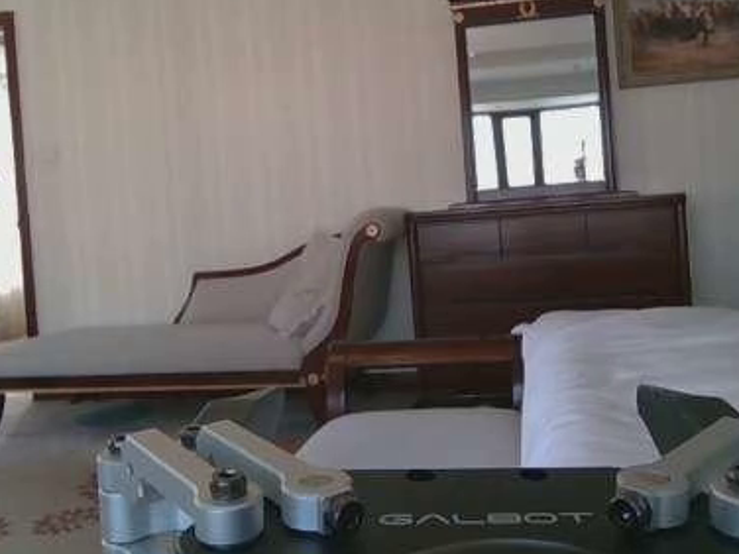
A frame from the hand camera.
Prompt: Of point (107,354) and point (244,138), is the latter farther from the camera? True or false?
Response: True

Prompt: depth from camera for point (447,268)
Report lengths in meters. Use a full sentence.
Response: Point (447,268) appears at a camera distance of 3.27 m.

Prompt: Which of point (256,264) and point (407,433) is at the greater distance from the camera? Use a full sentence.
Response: Of point (256,264) and point (407,433), the one farther from the camera is point (256,264).

